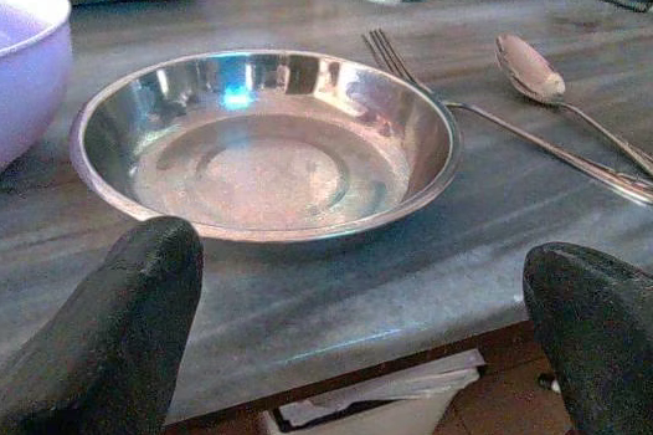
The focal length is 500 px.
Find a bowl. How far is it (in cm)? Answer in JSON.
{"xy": [271, 146], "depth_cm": 23.9}
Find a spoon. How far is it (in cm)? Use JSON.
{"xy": [530, 72], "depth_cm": 31.4}
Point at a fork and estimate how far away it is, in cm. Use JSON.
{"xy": [636, 189], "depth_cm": 23.5}
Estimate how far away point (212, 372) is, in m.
0.149
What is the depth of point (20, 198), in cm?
19.7
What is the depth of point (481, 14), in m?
0.455
